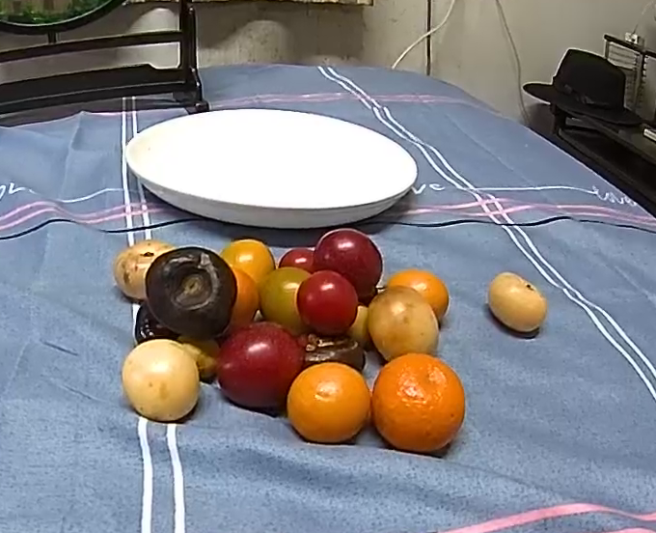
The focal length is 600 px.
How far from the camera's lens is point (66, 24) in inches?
25.28

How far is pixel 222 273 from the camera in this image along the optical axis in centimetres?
29.4

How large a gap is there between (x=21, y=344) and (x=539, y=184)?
1.687 feet

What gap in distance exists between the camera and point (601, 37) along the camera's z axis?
1.55m

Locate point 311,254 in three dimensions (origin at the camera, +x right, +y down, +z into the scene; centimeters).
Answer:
(-1.1, -0.8, 37.8)

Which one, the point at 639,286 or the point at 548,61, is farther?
the point at 548,61

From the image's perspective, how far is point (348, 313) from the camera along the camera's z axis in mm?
308

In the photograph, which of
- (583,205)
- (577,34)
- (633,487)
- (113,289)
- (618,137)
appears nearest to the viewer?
(633,487)

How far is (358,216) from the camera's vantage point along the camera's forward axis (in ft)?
1.49

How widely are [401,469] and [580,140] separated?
4.490 ft

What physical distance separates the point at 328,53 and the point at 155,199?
1054 millimetres

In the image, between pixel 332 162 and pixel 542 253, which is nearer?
pixel 542 253

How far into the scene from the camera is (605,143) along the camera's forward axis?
52.72 inches

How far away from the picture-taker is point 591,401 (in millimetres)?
320

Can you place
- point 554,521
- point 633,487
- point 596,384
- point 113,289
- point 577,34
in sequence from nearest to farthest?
point 554,521, point 633,487, point 596,384, point 113,289, point 577,34

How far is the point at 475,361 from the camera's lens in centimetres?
33.8

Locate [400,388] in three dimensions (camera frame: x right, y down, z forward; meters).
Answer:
(0.034, 0.053, 0.264)

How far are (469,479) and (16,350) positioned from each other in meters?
0.24

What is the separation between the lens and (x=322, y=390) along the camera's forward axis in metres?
0.26

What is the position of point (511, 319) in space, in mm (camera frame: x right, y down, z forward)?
(118, 29, 364)

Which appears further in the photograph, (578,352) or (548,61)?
(548,61)

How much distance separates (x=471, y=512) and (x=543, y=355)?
15.5 cm

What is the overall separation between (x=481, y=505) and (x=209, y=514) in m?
0.11
